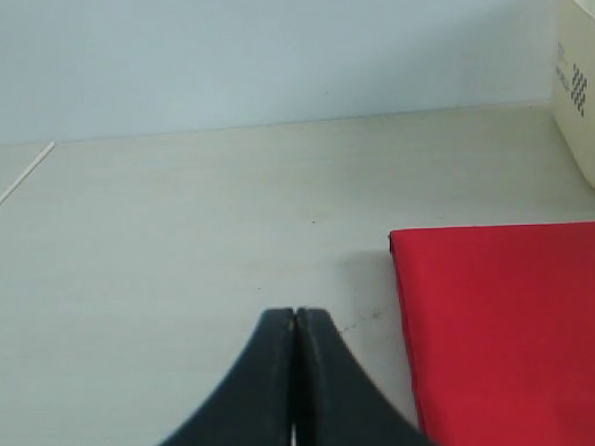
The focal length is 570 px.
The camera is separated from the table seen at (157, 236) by 520 mm.
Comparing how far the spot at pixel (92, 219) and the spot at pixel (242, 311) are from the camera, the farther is the spot at pixel (92, 219).
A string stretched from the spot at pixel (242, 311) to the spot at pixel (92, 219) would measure 223 mm.
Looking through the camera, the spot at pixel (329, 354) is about 96 mm away.
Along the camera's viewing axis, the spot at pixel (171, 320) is 425 mm out.
